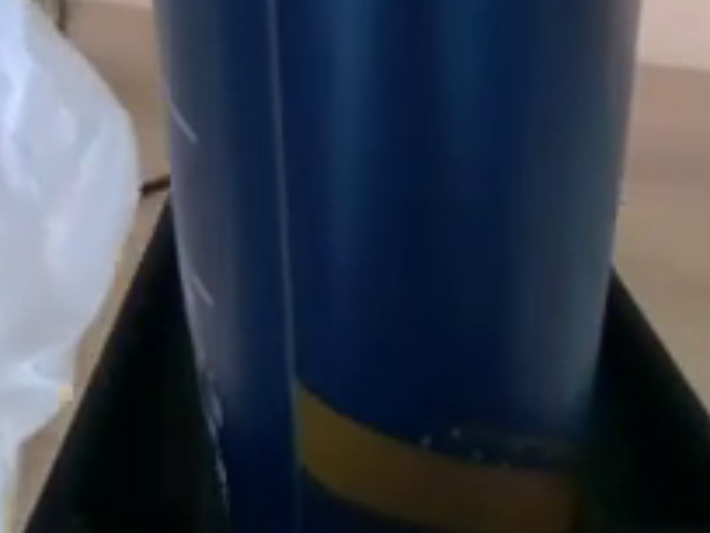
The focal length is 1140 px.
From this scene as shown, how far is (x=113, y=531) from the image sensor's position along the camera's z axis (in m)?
0.077

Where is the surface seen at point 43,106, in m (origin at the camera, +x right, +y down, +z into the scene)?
(-0.090, -0.046, 0.324)

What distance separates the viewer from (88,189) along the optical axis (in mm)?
340

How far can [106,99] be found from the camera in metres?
0.358

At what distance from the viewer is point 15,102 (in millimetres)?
317

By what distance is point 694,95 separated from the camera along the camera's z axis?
1.919ft

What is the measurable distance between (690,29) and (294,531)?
56.7 centimetres

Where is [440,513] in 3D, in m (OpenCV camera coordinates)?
(0.005, 0.016, 0.073)

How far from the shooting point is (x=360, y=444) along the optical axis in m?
0.071

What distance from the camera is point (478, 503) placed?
0.243 ft

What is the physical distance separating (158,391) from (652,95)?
0.533m

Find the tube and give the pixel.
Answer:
(388, 130)

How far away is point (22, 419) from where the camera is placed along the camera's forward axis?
1.009 ft
